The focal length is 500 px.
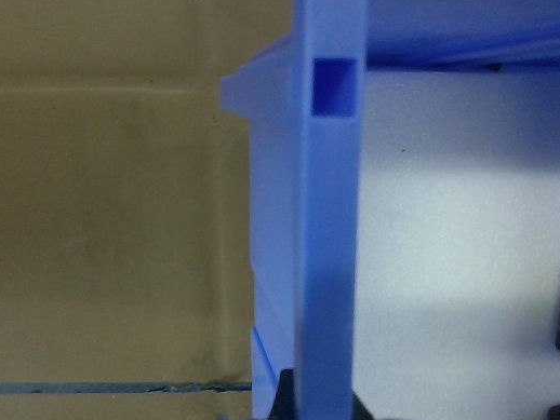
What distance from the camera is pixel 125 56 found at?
1.047 ft

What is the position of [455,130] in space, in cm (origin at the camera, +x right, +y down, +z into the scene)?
(8.5, -3.9, 24.3)

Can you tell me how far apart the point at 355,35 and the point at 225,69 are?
237 millimetres

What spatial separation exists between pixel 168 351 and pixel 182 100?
19.3 centimetres

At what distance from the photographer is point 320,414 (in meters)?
0.11

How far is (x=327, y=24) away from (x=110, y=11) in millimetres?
256

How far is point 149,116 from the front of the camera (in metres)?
0.33

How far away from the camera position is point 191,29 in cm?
31.6

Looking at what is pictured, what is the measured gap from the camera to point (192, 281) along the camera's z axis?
37.0cm

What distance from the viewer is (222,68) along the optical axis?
1.062ft

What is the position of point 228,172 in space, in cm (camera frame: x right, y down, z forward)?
(-3.5, -2.6, 34.6)

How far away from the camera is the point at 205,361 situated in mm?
393

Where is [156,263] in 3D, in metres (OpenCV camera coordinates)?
(-0.091, 0.040, 0.365)

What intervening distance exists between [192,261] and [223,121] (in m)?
0.10

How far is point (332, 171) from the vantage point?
0.10m

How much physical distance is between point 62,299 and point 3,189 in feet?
0.29

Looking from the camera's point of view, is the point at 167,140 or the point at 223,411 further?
the point at 223,411

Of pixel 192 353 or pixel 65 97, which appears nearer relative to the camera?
pixel 65 97

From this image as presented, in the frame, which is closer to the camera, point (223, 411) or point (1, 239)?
point (1, 239)

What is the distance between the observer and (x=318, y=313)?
4.21 inches
